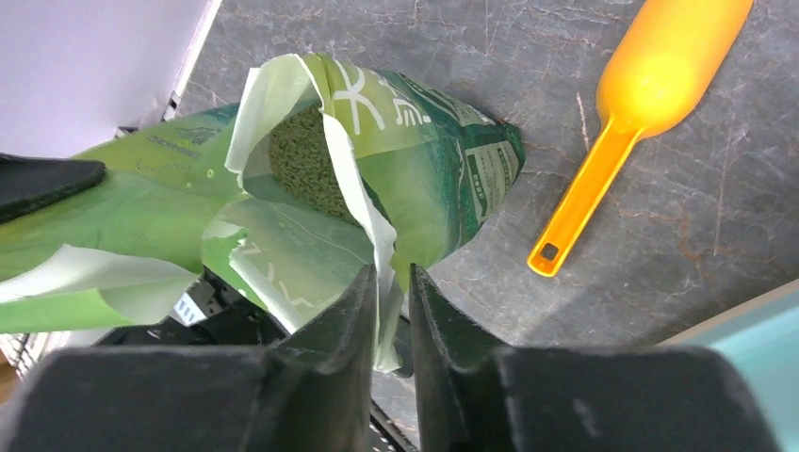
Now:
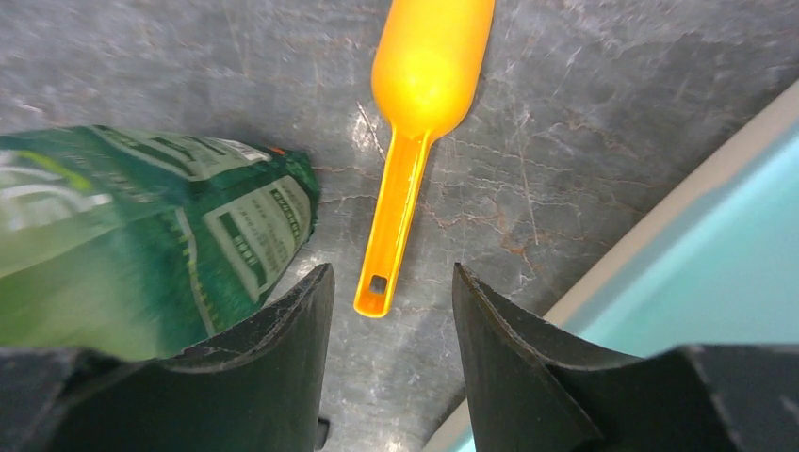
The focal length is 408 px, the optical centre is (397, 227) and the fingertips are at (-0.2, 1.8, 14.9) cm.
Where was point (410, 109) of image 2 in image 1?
[630, 107]
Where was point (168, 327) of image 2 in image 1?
[451, 214]
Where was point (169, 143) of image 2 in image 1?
[441, 95]
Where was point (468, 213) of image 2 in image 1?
[652, 210]
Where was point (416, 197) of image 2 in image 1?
[609, 185]
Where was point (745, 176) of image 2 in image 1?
out of view
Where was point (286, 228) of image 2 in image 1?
[503, 180]
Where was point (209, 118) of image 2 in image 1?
[446, 84]
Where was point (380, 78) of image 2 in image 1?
[610, 75]
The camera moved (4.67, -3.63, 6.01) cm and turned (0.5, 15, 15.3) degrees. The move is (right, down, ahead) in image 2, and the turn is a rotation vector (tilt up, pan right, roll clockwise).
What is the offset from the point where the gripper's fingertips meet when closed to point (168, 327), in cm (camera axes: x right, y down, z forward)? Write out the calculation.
Same point in image 1: (451, 214)
Lens distortion: small
With the camera's turn undone = (451, 214) rotated by (-0.5, -15, -15.3) degrees = (340, 218)
Disparity in x = 340 - 168 = 172 px
Pixels from centre = 340 - 397 = -57 px
Depth = (focal length * move right - pixels from centre * move ahead) / disparity = (408 * 4.67 - (-57) * 6.01) / 172 = (1905.36 - (-342.57)) / 172 = 2247.93 / 172 = 13.1 cm
Right of the camera ≈ -7.5 cm
Down from the camera ≈ 3.3 cm
Offset = (right, down, depth) - fingertips = (-7.5, 3.3, 13.1) - (-0.2, 1.8, 14.9) = (-7.3, 1.5, -1.8) cm
Between the fingers? no
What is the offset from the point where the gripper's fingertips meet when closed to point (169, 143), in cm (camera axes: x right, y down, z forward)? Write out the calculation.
Same point in image 1: (441, 95)
Lens distortion: small
With the camera's turn undone = (441, 95) rotated by (-0.5, -15, -15.3) degrees = (298, 104)
Disparity in x = 298 - 169 = 129 px
Pixels from centre = 298 - 397 = -99 px
Depth = (focal length * move right - pixels from centre * move ahead) / disparity = (408 * 4.67 - (-99) * 6.01) / 129 = (1905.36 - (-594.99)) / 129 = 2500.35 / 129 = 19.4 cm
Right of the camera ≈ -11.0 cm
Down from the camera ≈ -4.0 cm
Offset = (right, down, depth) - fingertips = (-11.0, -4.0, 19.4) - (-0.2, 1.8, 14.9) = (-10.8, -5.8, 4.5) cm
Between the fingers? no
